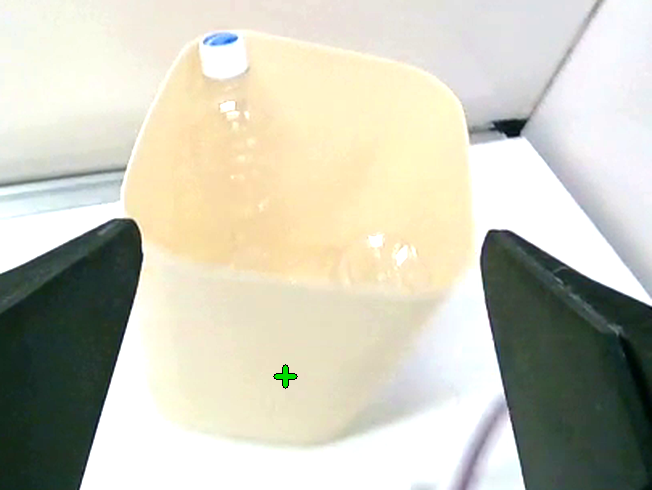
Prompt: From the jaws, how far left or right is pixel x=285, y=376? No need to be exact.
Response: left: 1 in

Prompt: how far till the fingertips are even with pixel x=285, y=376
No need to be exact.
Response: ~3 in

